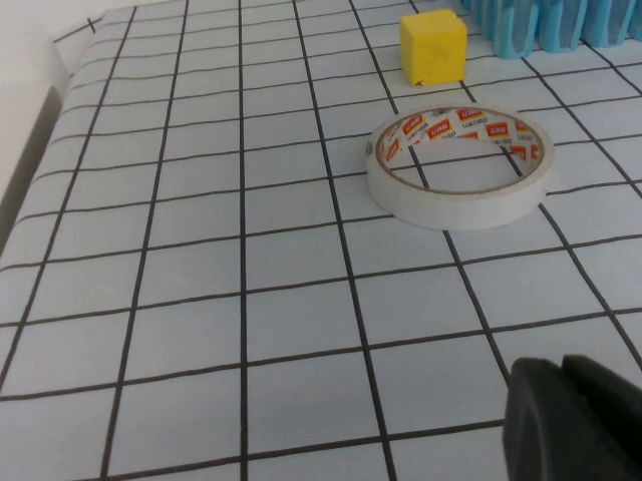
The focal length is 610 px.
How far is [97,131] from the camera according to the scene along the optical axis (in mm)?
411

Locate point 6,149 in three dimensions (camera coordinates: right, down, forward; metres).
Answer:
(-0.281, -0.086, 0.546)

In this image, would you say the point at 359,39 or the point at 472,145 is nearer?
the point at 472,145

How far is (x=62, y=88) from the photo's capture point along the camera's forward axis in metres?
0.659

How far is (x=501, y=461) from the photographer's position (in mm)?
207

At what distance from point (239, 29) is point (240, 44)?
1.35 inches

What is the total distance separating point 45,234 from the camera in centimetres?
32.7

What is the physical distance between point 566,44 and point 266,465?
1.207ft

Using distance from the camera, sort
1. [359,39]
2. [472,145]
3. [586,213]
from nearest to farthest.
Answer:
1. [586,213]
2. [472,145]
3. [359,39]

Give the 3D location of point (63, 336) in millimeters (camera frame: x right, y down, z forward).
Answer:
(-114, 39, 269)

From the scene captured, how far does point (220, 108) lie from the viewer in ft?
1.392

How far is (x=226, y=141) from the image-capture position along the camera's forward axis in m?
0.388

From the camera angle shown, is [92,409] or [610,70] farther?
[610,70]

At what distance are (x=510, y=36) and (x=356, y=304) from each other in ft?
0.863

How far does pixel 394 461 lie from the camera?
210 millimetres

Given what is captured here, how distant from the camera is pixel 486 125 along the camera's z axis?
0.354 meters

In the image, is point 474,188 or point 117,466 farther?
point 474,188

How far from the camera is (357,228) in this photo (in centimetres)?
30.8

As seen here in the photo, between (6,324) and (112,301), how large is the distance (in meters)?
0.047

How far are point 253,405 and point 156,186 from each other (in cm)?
17.1

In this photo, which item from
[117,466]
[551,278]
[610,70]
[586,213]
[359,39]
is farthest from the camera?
[359,39]

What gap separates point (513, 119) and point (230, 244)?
17.0cm

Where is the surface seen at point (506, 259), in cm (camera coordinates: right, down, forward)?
(8.4, 0.6, 28.1)
